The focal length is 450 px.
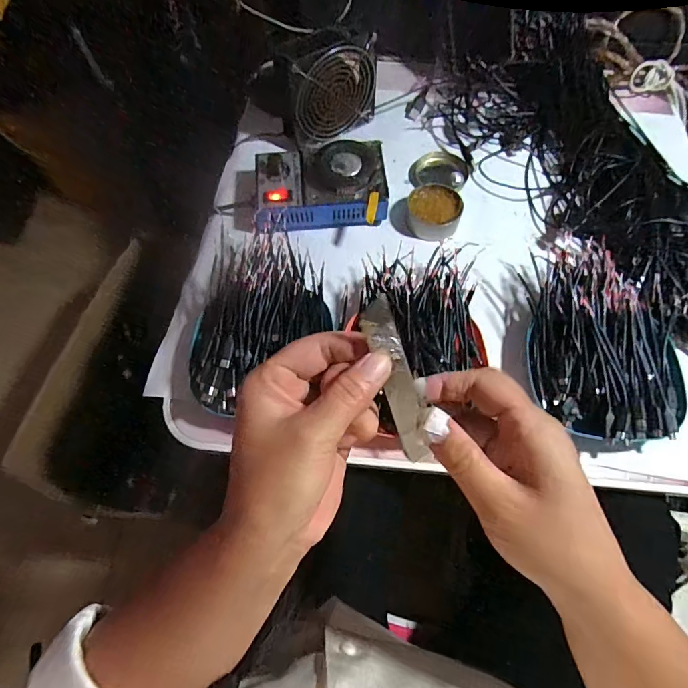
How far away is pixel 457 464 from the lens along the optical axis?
0.229 m

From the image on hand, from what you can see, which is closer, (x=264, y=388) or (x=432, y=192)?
(x=264, y=388)

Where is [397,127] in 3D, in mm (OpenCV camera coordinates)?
(72, -290, 606)

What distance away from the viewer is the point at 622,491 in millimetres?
418

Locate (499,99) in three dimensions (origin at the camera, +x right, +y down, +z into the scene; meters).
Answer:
(0.205, -0.323, 0.595)

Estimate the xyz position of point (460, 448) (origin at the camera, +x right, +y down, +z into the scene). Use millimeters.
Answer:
(59, 53, 230)

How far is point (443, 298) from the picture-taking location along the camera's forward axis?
0.429 metres

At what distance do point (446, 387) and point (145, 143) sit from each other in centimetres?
72.5

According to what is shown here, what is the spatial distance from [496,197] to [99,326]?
65.9cm

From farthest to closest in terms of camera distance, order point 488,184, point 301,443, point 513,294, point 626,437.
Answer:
point 488,184 > point 513,294 > point 626,437 > point 301,443

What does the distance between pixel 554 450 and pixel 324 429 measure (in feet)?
0.380

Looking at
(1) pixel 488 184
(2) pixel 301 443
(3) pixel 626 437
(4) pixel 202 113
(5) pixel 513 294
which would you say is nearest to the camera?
(2) pixel 301 443

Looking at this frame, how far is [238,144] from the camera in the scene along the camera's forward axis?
1.924 feet

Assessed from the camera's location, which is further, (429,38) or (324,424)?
(429,38)

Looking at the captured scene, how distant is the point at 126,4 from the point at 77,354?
516 millimetres

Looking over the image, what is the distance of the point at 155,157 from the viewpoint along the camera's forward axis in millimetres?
765

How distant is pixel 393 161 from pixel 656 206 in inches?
11.83

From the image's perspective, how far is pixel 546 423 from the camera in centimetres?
23.6

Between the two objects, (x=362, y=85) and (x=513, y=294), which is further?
(x=362, y=85)

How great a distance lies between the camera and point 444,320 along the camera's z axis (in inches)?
16.74

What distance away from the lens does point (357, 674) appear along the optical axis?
0.275 m

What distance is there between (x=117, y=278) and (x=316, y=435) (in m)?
0.687
